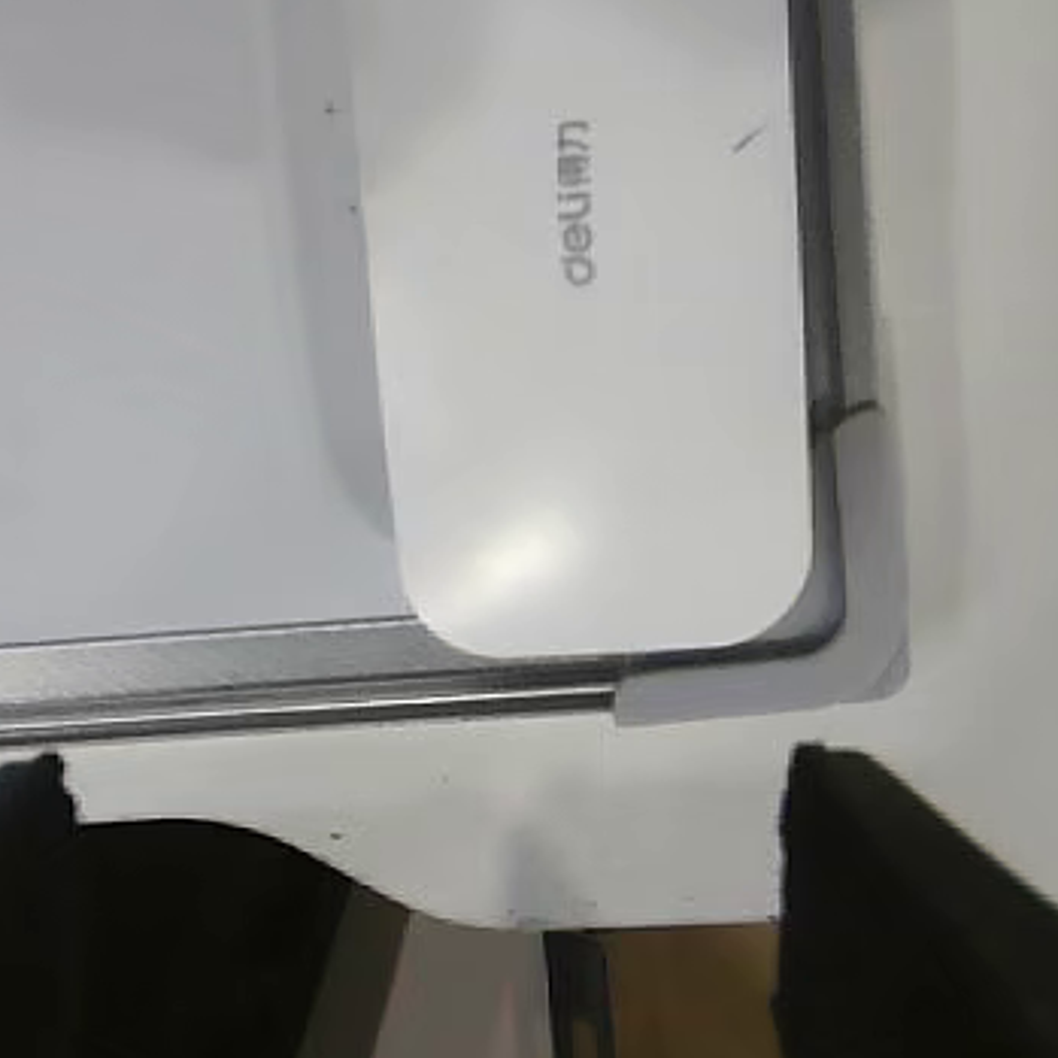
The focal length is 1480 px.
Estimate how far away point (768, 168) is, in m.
0.21
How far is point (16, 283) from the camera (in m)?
0.26
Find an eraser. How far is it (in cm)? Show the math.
Location: (598, 322)
Edge pixels: (368, 265), (798, 247)
Span in the image = √((798 - 368)² + (265 - 247)²) = 430 px
True span ≈ 6.1 cm
Depth = focal length · true span / span in the image = 1480 · 6.1 / 430 = 21.0 cm
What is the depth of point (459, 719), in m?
0.25
